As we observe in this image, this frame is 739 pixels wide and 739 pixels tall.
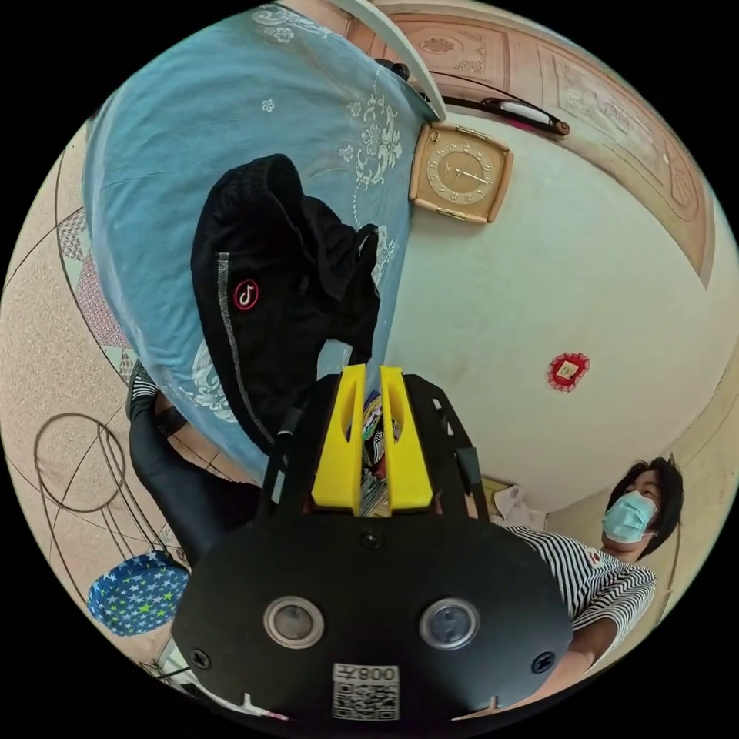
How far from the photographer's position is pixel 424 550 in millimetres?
45

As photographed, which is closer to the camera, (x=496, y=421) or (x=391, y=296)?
(x=391, y=296)

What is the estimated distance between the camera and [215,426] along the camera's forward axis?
1.294ft

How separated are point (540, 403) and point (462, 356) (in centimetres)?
68.1

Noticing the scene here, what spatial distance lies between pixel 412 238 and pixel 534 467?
2.186 m

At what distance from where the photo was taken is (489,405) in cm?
146.4

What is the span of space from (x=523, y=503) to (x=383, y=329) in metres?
2.514

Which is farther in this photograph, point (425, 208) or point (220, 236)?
point (425, 208)

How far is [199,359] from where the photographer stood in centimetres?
28.2

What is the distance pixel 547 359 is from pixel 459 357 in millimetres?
577

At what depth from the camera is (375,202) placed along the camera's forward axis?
0.571 m

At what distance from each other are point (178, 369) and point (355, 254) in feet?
1.744

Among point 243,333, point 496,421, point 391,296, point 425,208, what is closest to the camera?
point 243,333

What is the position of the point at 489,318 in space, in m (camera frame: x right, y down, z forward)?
(0.659, -0.331, 1.095)

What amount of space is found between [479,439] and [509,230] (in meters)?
1.632

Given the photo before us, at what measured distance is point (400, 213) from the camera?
77.5cm

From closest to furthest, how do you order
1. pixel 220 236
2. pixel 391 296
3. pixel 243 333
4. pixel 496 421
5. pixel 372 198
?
pixel 220 236, pixel 243 333, pixel 372 198, pixel 391 296, pixel 496 421

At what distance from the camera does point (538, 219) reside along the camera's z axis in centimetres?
65.1

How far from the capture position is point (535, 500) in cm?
188.7

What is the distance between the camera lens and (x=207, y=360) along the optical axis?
11.55 inches

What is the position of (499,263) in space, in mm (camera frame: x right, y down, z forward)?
(634, -567, 887)

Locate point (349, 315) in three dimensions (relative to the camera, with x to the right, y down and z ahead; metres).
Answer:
(-0.088, -0.226, 0.771)

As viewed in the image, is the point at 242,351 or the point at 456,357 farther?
the point at 456,357
